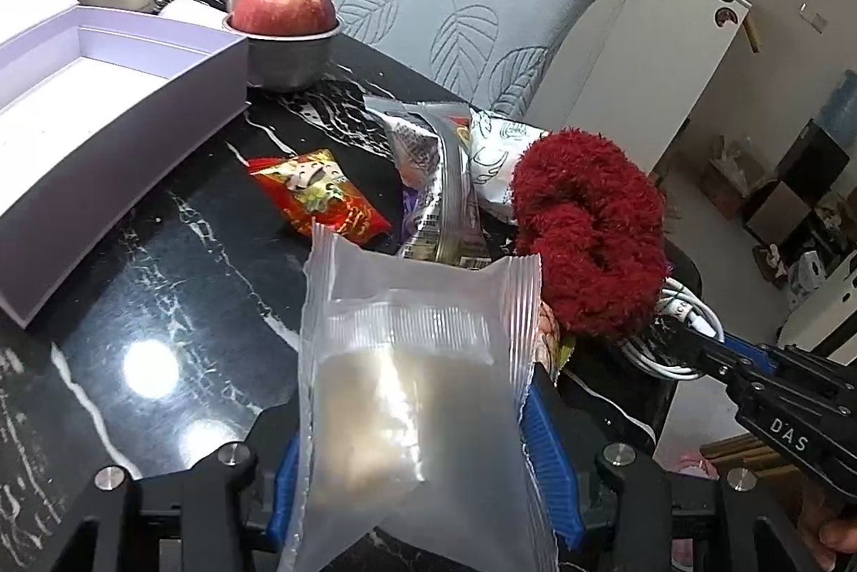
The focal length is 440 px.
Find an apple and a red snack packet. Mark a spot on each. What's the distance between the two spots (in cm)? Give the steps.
Apple: pixel (275, 5), depth ≈ 25.6 cm
Red snack packet: pixel (310, 188), depth ≈ 20.7 cm
Gap across the image ≈ 15.0 cm
Depth gap = 25.6 - 20.7 = 4.9 cm
Straight-line distance = √(gap across the image² + depth gap²) = √(15.0² + 4.9²) = 15.8 cm
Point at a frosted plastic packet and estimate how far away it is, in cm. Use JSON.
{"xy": [417, 354], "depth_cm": 9.0}
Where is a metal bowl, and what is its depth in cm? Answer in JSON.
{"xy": [279, 62], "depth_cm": 28.2}
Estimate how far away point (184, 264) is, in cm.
19.7
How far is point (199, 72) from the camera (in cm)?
22.1
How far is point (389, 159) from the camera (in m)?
0.293
